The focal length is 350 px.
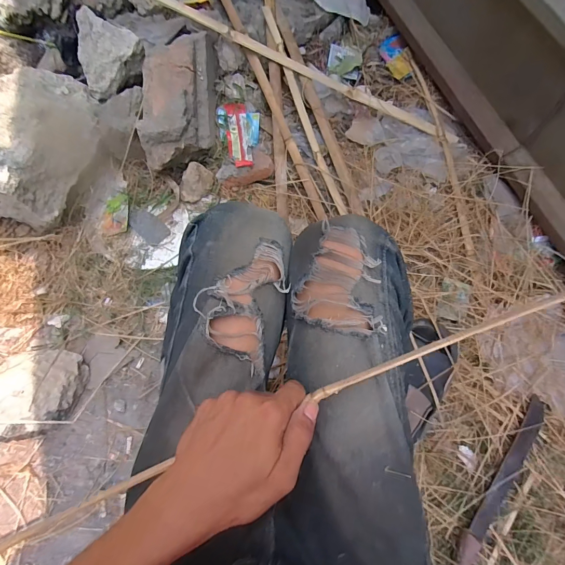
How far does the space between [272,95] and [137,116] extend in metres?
0.330

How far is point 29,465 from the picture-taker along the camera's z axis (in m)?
0.714

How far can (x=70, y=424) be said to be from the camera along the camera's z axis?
737 mm

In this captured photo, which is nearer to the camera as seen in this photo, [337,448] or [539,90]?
[337,448]

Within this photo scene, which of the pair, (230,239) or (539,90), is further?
(539,90)

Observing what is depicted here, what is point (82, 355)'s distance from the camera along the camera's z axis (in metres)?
0.774

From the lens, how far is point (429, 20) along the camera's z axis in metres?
0.863

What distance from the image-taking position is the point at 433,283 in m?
0.792

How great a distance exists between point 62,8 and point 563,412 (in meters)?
1.488

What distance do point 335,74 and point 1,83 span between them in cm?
80.1

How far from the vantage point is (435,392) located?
26.10 inches

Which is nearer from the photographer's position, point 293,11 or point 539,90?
point 539,90

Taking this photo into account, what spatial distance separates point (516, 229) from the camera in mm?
783

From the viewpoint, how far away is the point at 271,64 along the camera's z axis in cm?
88.9

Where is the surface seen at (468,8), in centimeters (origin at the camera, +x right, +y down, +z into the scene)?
(41.4, -61.1, 76.9)

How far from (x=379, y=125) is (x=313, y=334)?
2.381 feet

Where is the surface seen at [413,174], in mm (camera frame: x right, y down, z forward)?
(328, -270, 865)

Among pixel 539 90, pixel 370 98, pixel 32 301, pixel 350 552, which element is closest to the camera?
pixel 350 552

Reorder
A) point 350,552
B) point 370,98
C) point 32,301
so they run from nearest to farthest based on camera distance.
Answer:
point 350,552 → point 32,301 → point 370,98

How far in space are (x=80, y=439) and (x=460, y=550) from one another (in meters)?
0.772

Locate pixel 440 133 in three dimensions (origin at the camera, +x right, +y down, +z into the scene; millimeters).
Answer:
(403, -381, 882)

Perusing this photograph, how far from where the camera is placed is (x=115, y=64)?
817 mm

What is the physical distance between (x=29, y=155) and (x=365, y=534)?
2.777 feet
